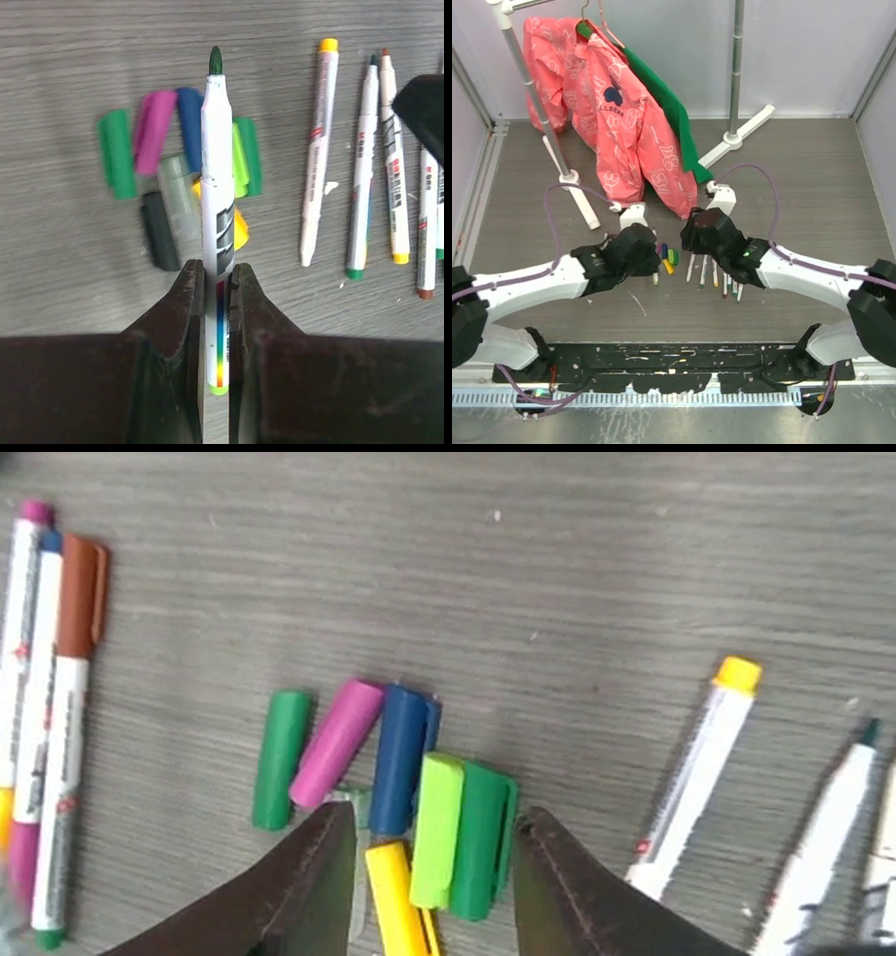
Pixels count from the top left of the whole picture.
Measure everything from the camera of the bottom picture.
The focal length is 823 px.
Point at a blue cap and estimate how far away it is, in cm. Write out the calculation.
Location: (404, 757)
Endpoints: (388, 839), (413, 689)
Span in pixels = √((413 − 388)² + (839 − 689)²) = 152 px
True span ≈ 4.2 cm
Distance = focal length × true span / span in pixels = 823 × 4.2 / 152 = 22.7 cm
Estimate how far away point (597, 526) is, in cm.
21.4
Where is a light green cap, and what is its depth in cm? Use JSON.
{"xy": [438, 831], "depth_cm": 21.8}
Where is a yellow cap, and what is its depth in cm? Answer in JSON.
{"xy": [404, 920], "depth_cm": 22.4}
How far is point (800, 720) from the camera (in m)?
0.20
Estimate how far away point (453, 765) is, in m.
0.22
